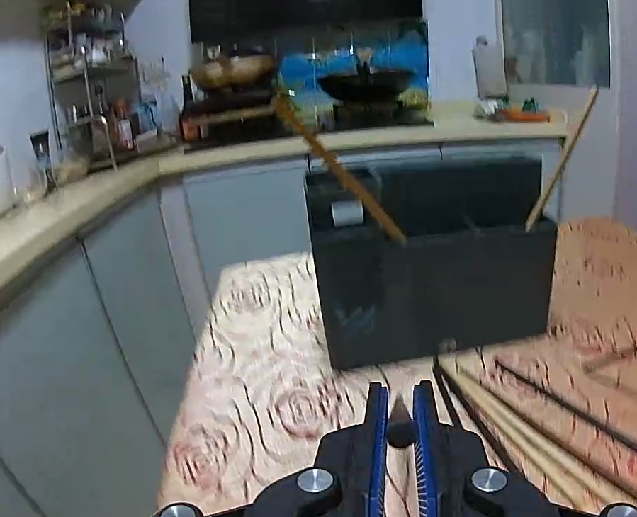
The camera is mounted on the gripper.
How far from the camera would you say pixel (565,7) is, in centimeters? About 96.8 centimeters.
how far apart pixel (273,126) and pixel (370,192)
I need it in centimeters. About 110.9 centimeters.
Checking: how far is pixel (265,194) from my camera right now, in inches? About 47.5 inches.
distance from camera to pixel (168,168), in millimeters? About 1175 millimeters.
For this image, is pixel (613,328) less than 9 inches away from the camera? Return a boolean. False
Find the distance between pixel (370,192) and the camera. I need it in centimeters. About 31.1 centimeters.
